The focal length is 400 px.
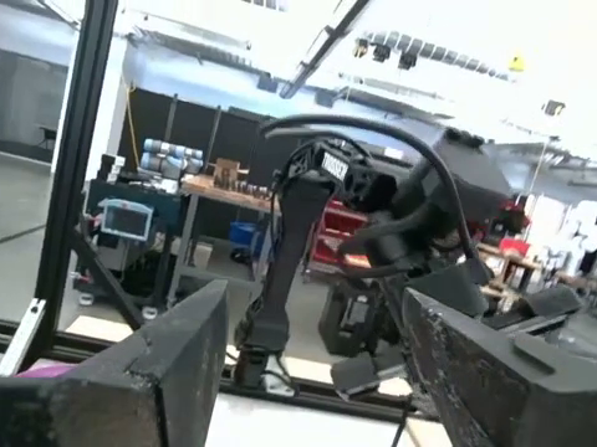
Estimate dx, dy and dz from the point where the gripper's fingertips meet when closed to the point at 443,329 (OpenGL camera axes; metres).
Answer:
(0.027, -0.003, 0.025)

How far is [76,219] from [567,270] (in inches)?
137.24

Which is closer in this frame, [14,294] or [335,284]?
[14,294]

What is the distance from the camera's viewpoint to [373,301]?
2.900 meters

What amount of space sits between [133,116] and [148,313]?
250.0 cm

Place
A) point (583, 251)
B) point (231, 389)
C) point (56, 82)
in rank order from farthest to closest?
point (56, 82)
point (583, 251)
point (231, 389)

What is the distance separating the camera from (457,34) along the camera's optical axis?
12.470 feet

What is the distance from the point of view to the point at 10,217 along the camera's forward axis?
3.663m

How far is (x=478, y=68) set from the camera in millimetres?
4189

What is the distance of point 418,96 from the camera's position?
15.631 ft

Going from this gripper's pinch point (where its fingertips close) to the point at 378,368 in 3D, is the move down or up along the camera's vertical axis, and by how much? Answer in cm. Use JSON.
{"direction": "down", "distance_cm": 8.9}

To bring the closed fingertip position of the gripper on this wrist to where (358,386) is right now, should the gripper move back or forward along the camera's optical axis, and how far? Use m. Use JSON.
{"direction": "forward", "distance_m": 0.189}

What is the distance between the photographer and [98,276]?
0.617 metres

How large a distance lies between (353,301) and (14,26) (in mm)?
4418

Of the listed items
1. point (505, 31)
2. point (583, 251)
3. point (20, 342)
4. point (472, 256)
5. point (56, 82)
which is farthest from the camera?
point (56, 82)

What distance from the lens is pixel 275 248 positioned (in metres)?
0.656

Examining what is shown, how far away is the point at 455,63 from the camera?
419.9 cm

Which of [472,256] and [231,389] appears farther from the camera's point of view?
[231,389]

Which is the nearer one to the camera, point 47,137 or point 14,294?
point 14,294

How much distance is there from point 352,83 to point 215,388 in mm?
4997

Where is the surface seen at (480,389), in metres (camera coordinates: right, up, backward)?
(0.032, -0.030, -0.073)

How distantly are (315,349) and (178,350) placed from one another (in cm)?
290.2

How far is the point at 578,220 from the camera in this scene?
10.101 ft

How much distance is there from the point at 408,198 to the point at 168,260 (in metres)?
2.626

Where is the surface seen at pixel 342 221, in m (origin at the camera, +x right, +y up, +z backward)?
(0.436, 0.018, -4.121)

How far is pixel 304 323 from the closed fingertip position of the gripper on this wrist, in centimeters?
321.5

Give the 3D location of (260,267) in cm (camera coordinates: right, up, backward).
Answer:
(-29.1, -33.3, -301.8)
